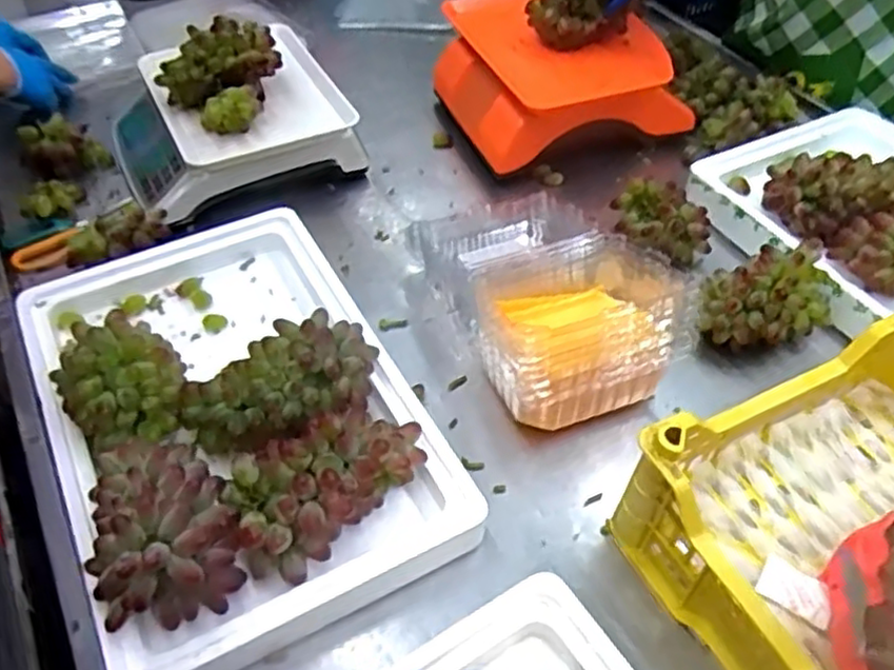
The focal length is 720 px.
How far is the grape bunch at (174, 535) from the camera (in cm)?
52.6
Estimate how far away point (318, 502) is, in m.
0.540
